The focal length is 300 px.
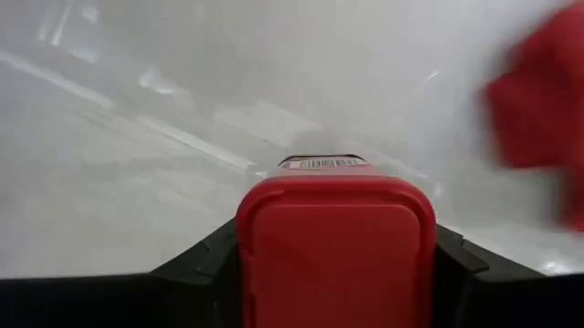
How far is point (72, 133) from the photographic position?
0.685 ft

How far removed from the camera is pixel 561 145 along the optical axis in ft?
0.518

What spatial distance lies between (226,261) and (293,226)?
0.054ft

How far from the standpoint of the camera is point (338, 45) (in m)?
0.196

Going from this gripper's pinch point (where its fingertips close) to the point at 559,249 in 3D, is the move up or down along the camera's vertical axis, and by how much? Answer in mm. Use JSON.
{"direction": "down", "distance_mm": 38}

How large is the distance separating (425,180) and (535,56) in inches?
3.63

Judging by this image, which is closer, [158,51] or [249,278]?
[249,278]

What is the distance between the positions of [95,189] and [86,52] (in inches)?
3.82

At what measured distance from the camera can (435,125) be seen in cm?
19.6

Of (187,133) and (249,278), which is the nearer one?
(249,278)

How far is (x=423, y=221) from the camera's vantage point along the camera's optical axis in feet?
0.223

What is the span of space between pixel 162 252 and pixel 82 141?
0.321ft

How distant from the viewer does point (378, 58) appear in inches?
7.68

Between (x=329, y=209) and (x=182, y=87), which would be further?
(x=182, y=87)

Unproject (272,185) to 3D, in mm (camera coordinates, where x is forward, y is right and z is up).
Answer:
(68, -6, -5)

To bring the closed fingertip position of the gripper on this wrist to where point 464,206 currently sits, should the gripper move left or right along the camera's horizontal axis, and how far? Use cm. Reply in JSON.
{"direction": "right", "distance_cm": 10.2}

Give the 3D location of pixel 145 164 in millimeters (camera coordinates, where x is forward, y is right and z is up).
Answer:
(207, -107, 0)

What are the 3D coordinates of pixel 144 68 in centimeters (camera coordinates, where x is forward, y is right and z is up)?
(20.3, -10.6, 6.7)

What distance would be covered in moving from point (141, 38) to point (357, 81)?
15.0 cm

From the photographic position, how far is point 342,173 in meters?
0.077

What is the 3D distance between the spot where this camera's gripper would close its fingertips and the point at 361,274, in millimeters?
42

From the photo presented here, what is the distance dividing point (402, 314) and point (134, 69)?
21.8 centimetres

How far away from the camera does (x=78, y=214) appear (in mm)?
212

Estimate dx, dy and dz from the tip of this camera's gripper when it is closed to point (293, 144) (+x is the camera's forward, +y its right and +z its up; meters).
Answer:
(0.092, -0.014, 0.032)

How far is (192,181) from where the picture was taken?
8.12 inches
